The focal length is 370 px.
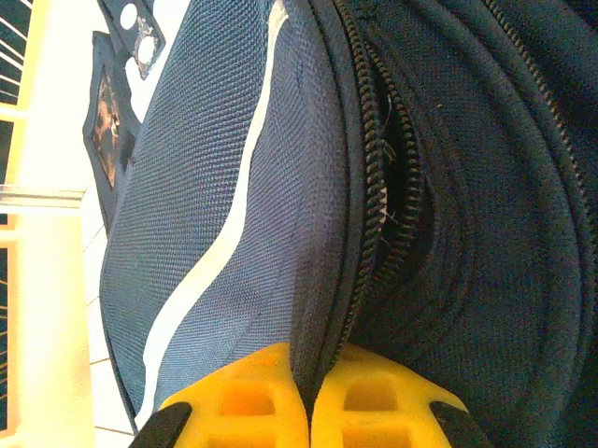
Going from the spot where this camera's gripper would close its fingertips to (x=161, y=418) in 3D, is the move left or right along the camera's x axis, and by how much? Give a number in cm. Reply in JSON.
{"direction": "left", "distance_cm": 2.4}

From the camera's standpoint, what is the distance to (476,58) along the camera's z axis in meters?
0.082

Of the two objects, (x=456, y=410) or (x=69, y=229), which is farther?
(x=69, y=229)

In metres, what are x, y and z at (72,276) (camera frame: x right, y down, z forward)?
(-0.439, 0.095, 0.711)

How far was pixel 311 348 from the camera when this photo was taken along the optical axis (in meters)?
0.076

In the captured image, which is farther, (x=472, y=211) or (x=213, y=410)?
(x=472, y=211)

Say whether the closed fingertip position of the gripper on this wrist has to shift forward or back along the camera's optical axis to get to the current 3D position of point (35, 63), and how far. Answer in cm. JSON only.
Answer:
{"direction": "forward", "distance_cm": 32.9}

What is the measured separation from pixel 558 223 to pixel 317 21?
6.4cm

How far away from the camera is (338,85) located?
7.0 centimetres

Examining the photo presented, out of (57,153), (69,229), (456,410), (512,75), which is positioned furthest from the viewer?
(69,229)

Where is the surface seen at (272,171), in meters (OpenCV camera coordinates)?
(-0.007, -0.014, 0.092)

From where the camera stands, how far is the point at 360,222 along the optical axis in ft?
0.227

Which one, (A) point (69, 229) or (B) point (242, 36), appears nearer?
(B) point (242, 36)

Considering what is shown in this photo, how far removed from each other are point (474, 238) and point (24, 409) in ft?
2.550

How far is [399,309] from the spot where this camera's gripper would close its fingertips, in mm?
27

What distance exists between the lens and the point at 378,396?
2.78 inches

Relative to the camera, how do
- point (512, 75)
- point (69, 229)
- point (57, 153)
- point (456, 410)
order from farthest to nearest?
point (69, 229), point (57, 153), point (512, 75), point (456, 410)

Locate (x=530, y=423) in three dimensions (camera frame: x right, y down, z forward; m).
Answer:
(0.052, 0.044, 0.081)

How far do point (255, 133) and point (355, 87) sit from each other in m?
0.035

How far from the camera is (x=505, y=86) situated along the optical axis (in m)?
0.080

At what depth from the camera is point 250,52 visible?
0.307 feet

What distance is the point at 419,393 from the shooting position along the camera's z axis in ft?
0.213

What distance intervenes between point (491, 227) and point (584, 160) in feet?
0.077

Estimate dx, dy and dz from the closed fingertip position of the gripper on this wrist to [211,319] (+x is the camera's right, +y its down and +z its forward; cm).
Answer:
(-3.2, -0.3, 3.3)

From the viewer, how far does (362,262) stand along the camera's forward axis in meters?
0.071

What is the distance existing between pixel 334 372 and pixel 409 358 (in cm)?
2.5

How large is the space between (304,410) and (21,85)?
0.558m
